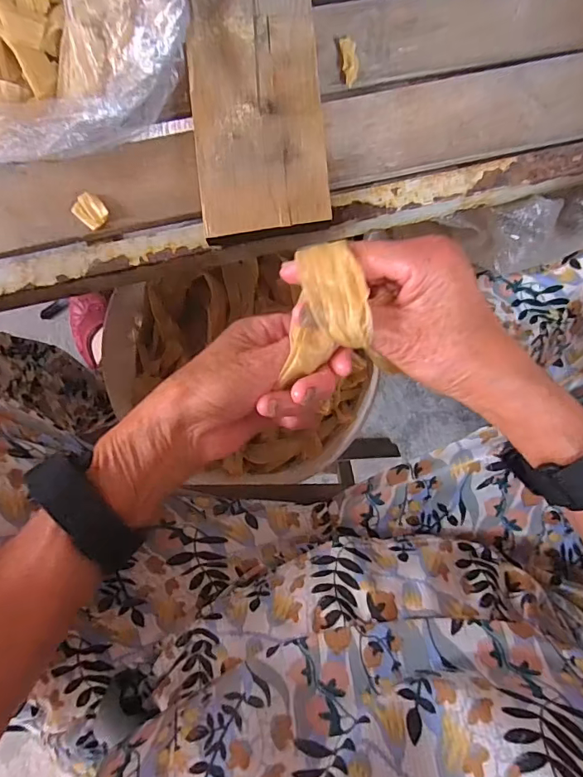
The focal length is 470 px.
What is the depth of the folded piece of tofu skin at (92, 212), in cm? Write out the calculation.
Opposite edges: (76, 197), (106, 224)
Real span ≈ 2.7 cm
Span in pixels = sqrt((106 - 76)^2 + (224 - 197)^2) = 40 px
Distance = focal length * real span / span in pixels = 470 * 2.7 / 40 = 31.7 cm
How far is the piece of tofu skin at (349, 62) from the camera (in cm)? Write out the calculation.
Opposite edges: (346, 36), (351, 87)
Real span ≈ 3.6 cm
Span in pixels = sqrt((351 - 346)^2 + (87 - 36)^2) = 51 px
Distance = focal length * real span / span in pixels = 470 * 3.6 / 51 = 33.2 cm
